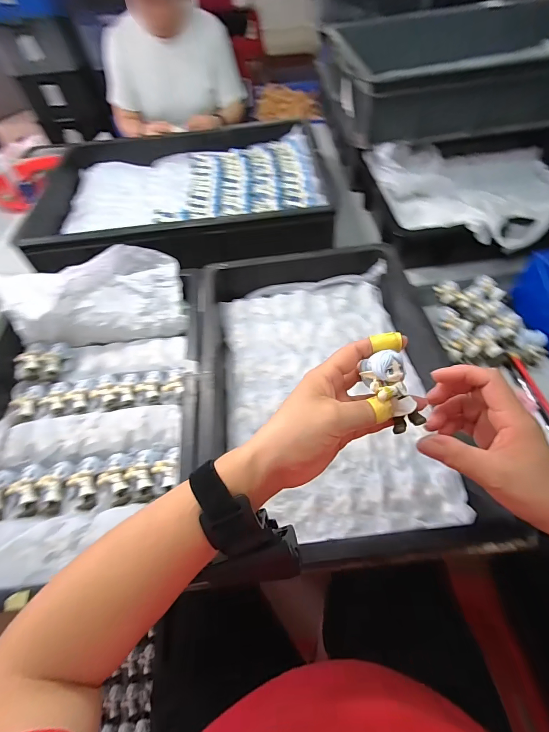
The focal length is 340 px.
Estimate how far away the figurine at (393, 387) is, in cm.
26.4
